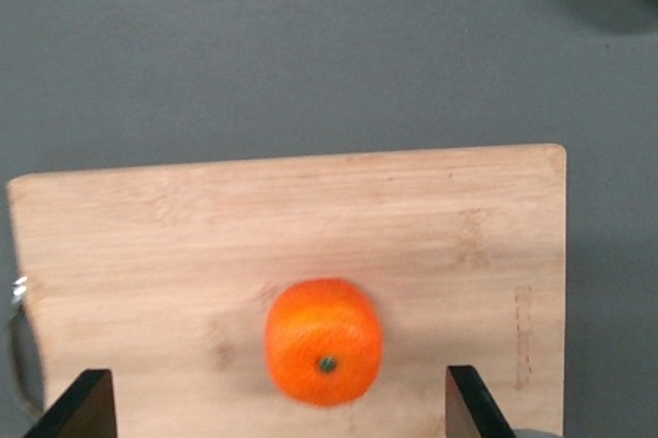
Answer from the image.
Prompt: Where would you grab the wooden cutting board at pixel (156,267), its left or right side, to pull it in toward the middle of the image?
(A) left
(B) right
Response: B

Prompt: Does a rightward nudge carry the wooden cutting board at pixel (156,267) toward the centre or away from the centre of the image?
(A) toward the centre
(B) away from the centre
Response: A

